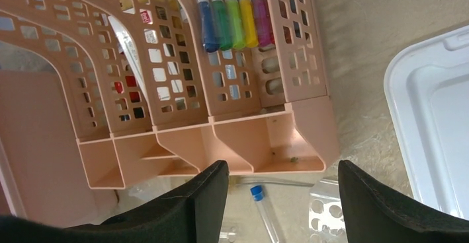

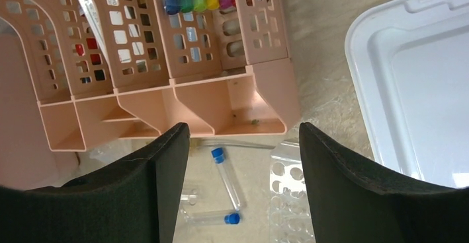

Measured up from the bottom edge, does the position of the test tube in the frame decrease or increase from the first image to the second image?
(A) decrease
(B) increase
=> B
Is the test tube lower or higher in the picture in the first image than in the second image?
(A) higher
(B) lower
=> B
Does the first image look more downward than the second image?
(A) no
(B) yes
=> A
